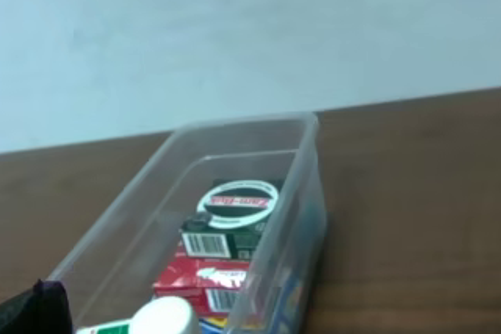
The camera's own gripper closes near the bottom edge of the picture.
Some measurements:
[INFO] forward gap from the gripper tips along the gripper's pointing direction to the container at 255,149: 12.1 in.
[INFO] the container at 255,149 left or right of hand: Left.
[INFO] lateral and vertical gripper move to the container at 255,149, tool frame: Left: 2.2 in / down: 4.4 in.
